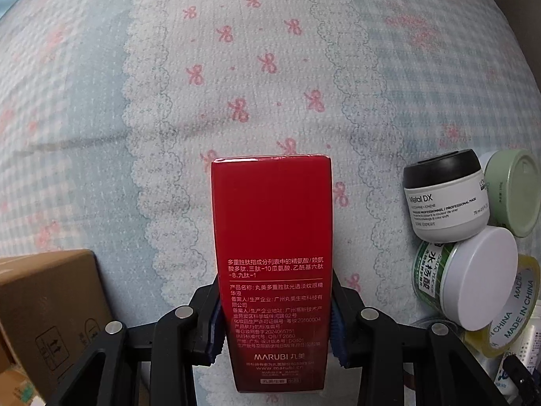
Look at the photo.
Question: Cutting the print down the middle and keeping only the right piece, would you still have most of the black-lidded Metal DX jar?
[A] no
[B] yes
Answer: [B] yes

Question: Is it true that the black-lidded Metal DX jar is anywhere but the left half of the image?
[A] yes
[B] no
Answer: [A] yes

